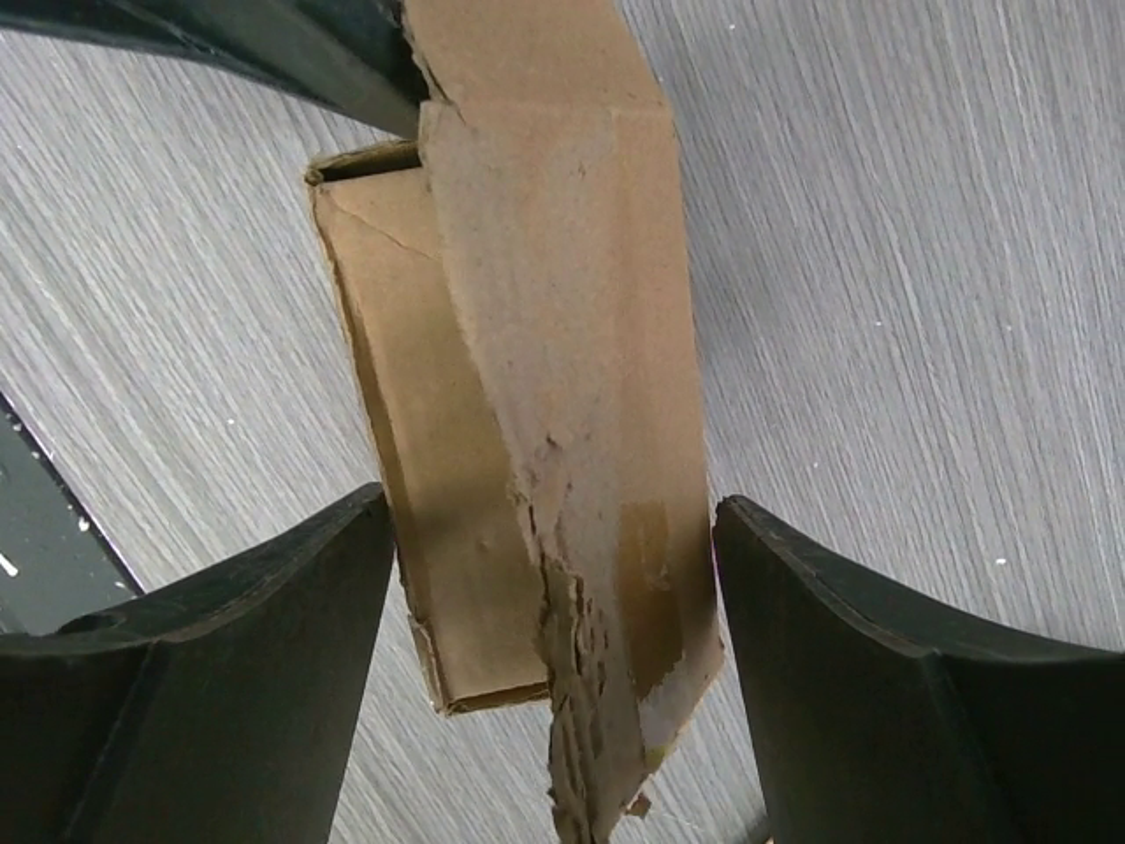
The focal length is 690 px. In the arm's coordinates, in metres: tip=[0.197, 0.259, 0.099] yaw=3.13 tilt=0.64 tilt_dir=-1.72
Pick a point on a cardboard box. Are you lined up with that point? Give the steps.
Cardboard box: at (510, 255)
Spot straight below the gripper: (552, 504)
Offset right in the image ≈ -0.010 m
Offset up in the image ≈ 0.053 m
Image right, in the arm's axes = (cos(yaw), sin(yaw)) = (cos(3.13), sin(3.13)) = (-1.000, 0.012)
Image up, in the arm's axes = (-sin(yaw), cos(yaw)) = (-0.012, -1.000)
Move = offset right * image right + offset up * image up = -0.010 * (-1.000, 0.012) + 0.053 * (-0.012, -1.000) = (0.009, -0.053) m
Goal = tip + move = (0.197, 0.259) + (0.009, -0.053) = (0.206, 0.206) m
Distance to move = sqrt(0.009^2 + (-0.053)^2) = 0.054 m
Lined up (within 0.02 m)? 0.054 >= 0.02, so no
